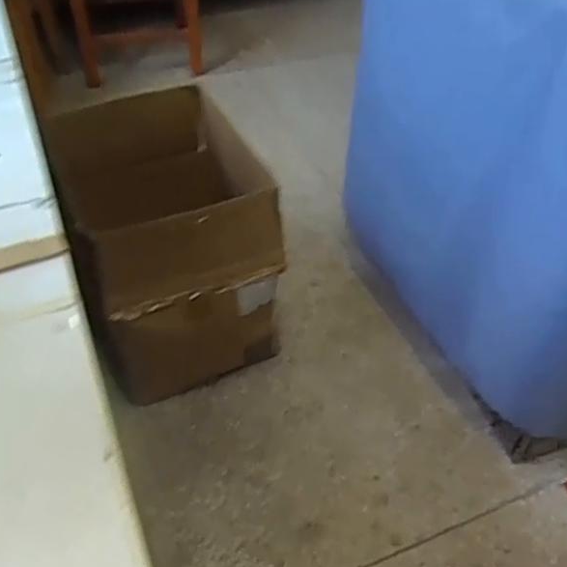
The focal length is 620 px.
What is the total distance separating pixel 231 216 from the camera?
40.00 inches

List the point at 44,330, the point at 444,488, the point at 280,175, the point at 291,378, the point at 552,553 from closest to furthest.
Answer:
the point at 44,330
the point at 552,553
the point at 444,488
the point at 291,378
the point at 280,175

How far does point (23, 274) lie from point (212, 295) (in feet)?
2.365

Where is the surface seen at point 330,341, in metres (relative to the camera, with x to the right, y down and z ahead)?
(0.105, 0.129, 1.383)

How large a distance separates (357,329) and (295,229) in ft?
1.309

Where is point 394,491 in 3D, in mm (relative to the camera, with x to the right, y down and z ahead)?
(204, 381, 1132)

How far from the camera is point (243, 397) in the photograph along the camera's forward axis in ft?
4.200

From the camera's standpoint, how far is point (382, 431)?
1.225 meters

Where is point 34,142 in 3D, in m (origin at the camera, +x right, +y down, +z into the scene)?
(-0.218, -0.123, 0.553)

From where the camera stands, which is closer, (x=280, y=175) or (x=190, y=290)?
(x=190, y=290)

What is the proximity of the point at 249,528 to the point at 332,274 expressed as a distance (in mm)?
633

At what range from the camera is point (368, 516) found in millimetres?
1094

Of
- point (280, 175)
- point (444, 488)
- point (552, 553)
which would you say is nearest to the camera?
point (552, 553)

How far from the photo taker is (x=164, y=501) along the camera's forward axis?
1101 mm

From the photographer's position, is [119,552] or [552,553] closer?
[119,552]

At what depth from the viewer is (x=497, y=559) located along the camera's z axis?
1.056m

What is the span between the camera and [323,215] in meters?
1.685

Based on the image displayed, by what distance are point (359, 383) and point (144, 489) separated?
0.482 metres

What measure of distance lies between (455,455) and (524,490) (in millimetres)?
138

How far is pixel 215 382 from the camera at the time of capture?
1.327 meters

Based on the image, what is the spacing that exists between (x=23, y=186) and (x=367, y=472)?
876 mm

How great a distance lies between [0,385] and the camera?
1.206 feet

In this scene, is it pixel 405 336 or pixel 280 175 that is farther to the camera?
pixel 280 175
